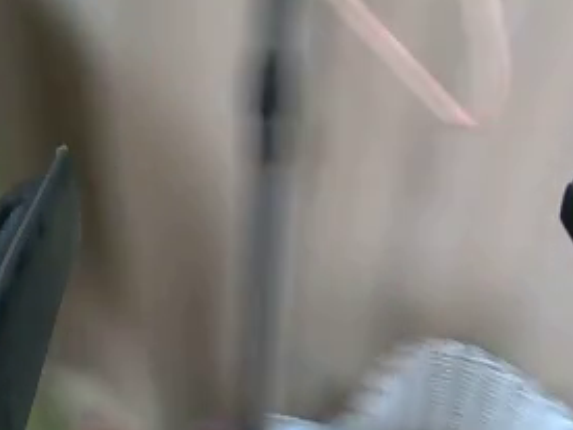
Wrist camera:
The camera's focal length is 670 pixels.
As far as I can tell, pixel column 156, row 98 is 68.3 cm from the camera.
As far as I can tell, pixel column 295, row 314 is 93.5 cm from the camera.
The nearer to the camera, of pixel column 229, row 115 and pixel column 90, row 306, is pixel column 229, row 115.
Pixel column 424, row 202 lies at roughly 80.9 cm from the camera.
Relative to the camera, pixel column 183, row 208 sits at a depth of 78.7 cm.
Pixel column 424, row 202 lies at a distance from pixel column 295, row 314 of about 25.1 cm.
The Euclidean distance from pixel column 229, row 115 to pixel column 156, row 98 measures 7.6 cm.
From where the picture was taken, pixel column 50, row 90 is about 67.1 cm away.
